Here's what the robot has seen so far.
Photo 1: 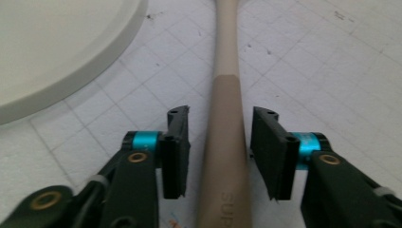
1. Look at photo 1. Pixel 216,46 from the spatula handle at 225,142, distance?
7.8 centimetres.
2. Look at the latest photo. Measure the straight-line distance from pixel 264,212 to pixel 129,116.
8.8 centimetres.
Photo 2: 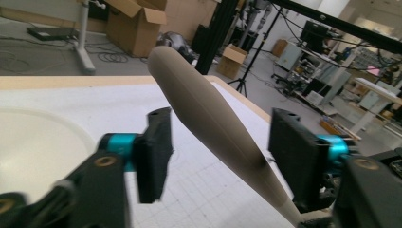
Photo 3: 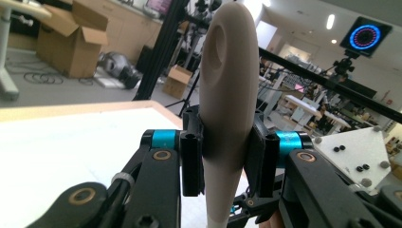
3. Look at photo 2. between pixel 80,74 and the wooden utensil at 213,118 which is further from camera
Pixel 80,74.
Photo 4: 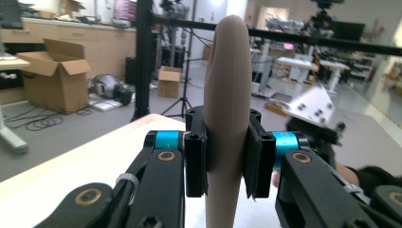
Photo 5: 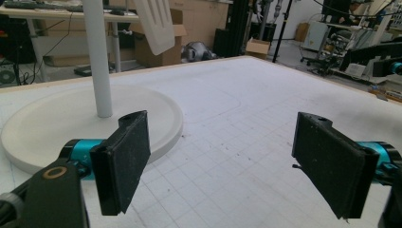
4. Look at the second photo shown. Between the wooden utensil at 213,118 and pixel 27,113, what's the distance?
31.6 centimetres.
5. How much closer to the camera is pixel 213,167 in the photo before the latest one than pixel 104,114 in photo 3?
44.1 centimetres.
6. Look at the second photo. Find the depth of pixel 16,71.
131.0 centimetres.
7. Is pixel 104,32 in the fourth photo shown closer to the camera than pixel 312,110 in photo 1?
Nope.
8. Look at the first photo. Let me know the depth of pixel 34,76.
11.4 centimetres.
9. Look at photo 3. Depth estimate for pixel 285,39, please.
455.0 centimetres.
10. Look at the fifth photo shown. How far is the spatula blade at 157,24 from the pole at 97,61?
8.3 centimetres.
